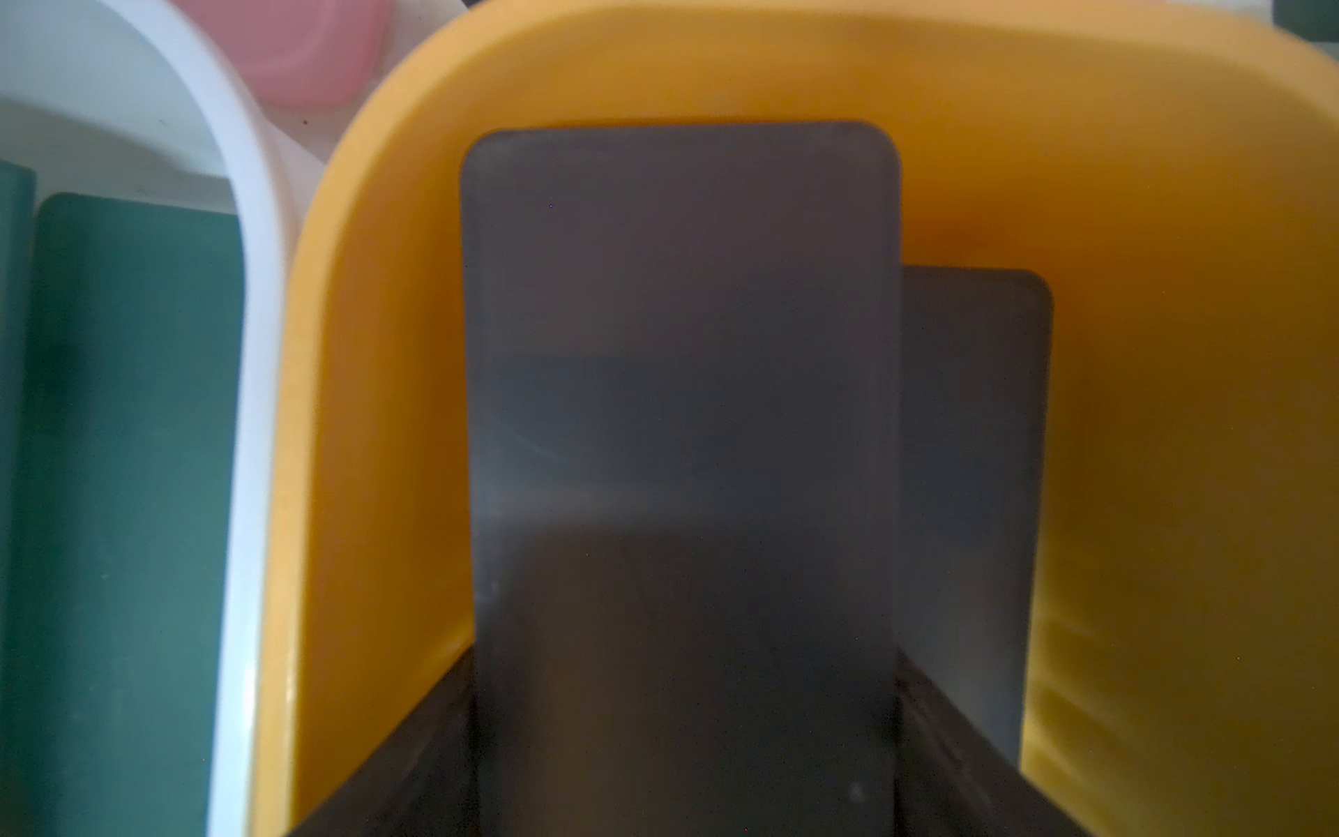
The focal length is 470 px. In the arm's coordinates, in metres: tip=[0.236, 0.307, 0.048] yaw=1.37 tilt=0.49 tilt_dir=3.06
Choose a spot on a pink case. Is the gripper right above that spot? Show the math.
Pink case: pixel (304, 47)
Where the gripper would land: (697, 656)
Error right in the picture ≈ -0.117 m
Error up in the picture ≈ 0.151 m
Picture right, in the arm's axes = (cos(yaw), sin(yaw)) = (cos(1.37), sin(1.37)) = (0.199, 0.980)
Picture up, in the arm's axes = (-sin(yaw), cos(yaw)) = (-0.980, 0.199)
Move = error right · picture right + error up · picture up = -0.117 · (0.199, 0.980) + 0.151 · (-0.980, 0.199) = (-0.171, -0.085) m
Target = tip + move = (0.236, 0.307) + (-0.171, -0.085) = (0.065, 0.222) m
Length of the move = √((-0.171)² + (-0.085)²) = 0.191 m
Lined up (within 0.02 m)? 0.191 ≥ 0.02, so no
